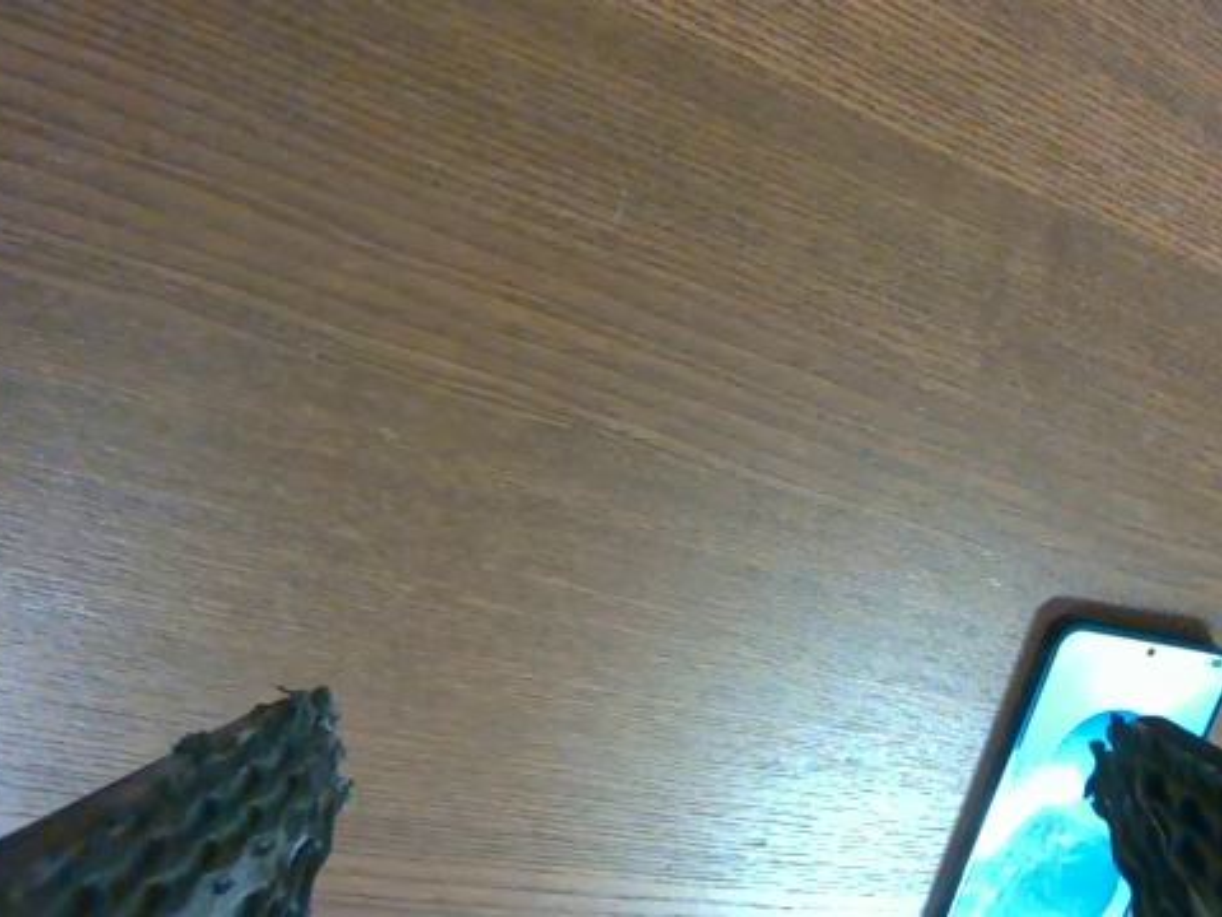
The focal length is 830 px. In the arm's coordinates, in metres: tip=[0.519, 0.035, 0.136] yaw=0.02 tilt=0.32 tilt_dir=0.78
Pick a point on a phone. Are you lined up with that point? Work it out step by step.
Phone: pixel (1037, 864)
Spot straight below the gripper: (615, 460)
Offset right in the image: about 0.149 m
Offset up in the image: about -0.158 m
Image right, in the arm's axes = (cos(yaw), sin(yaw)) = (cos(0.02), sin(0.02)) = (1.000, 0.020)
Image up, in the arm's axes = (-sin(yaw), cos(yaw)) = (-0.020, 1.000)
Move = offset right * image right + offset up * image up = 0.149 * (1.000, 0.020) + (-0.158) * (-0.020, 1.000) = (0.152, -0.155) m
Target = tip + move = (0.519, 0.035) + (0.152, -0.155) = (0.671, -0.120) m
Distance to move = sqrt(0.152^2 + (-0.155)^2) = 0.217 m
Lined up (within 0.02 m)? 0.217 >= 0.02, so no
